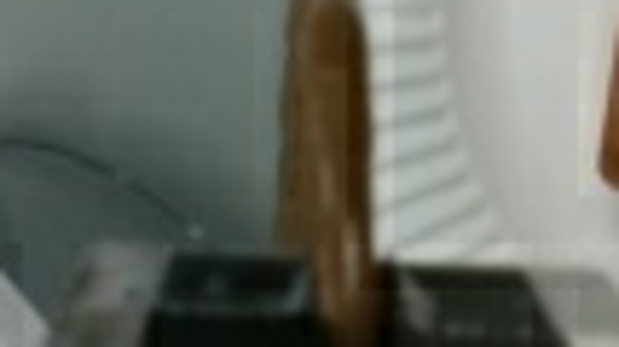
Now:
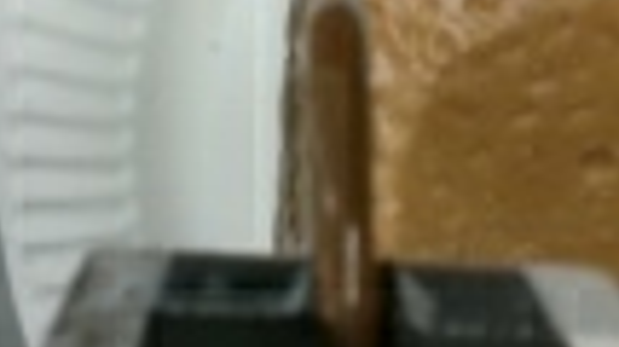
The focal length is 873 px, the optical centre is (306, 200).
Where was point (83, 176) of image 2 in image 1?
[398, 22]
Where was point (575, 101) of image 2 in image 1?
out of view
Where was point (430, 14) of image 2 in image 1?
out of view
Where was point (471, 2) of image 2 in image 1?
out of view
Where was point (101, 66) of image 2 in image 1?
out of view
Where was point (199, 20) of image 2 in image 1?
out of view
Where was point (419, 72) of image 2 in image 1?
out of view
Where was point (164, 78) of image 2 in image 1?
out of view
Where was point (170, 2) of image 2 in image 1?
out of view
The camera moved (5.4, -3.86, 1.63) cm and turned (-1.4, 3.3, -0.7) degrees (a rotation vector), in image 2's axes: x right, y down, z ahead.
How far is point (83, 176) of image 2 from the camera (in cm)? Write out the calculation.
Same point in image 1: (398, 22)
Lens distortion: small
With the camera's turn undone = (398, 22) rotated by (1.4, -3.3, 0.7) degrees = (350, 1)
Shift in x = 350 - 83 = 267 px
Pixels from centre = 350 - 306 = 44 px
Depth = (focal length × move right - pixels from centre × move ahead) / shift = (873 × 5.4 - 44 × 1.63) / 267 = (4714.2 - 71.72) / 267 = 4642.48 / 267 = 17.4 cm
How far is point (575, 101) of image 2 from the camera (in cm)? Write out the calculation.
Same point in image 1: out of view, so can't triangulate
Depth by eye ≈ 12.2 cm
